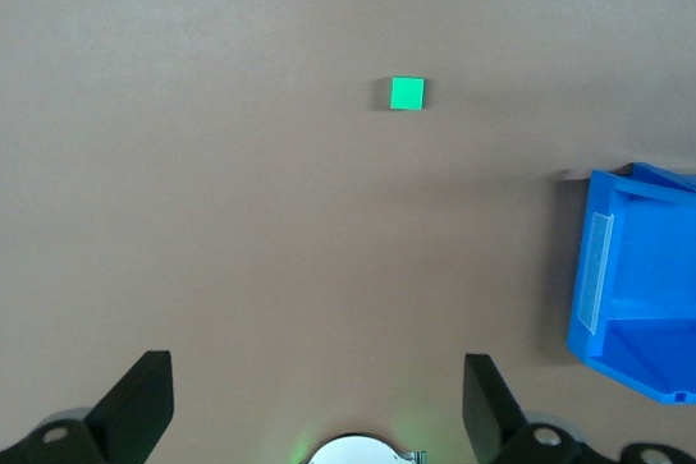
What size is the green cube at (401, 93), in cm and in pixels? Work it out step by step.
Physical size ≈ 3.9 cm
Opposite edges: (390, 93), (424, 93)
Size in the image = 424 - 390 = 34 px
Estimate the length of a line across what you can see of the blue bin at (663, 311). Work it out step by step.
Physical size ≈ 27.3 cm
Opposite edges: (662, 169), (662, 402)
Size in the image = 402 - 169 = 233 px
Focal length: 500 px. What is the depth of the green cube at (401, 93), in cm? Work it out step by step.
Distance from the camera = focal length · physical size / size in the image = 500 · 3.9 / 34 = 57.4 cm
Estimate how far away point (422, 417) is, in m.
0.716
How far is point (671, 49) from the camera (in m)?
0.590
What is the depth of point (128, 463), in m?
0.124
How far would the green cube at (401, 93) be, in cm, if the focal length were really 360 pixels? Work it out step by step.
Distance from the camera = focal length · physical size / size in the image = 360 · 3.9 / 34 = 41.3 cm
